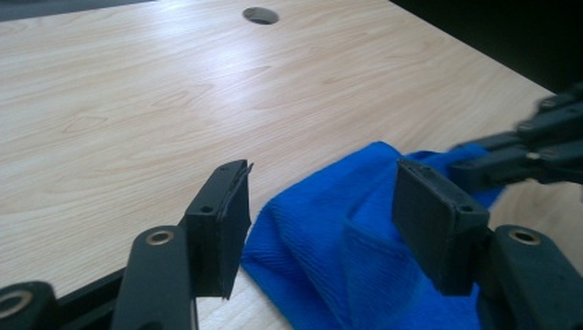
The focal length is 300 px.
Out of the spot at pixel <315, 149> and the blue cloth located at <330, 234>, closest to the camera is the blue cloth located at <330, 234>.
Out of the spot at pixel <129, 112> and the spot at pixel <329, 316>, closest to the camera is the spot at pixel <329, 316>.
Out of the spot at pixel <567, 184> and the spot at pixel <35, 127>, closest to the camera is the spot at pixel <35, 127>.
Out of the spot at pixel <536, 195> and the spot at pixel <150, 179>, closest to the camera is the spot at pixel <150, 179>.
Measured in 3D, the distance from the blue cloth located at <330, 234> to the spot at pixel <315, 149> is 11.0 cm.
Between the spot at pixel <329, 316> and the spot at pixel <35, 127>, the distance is 25.7 cm.
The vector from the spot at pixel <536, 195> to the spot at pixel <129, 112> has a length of 37.3 cm.
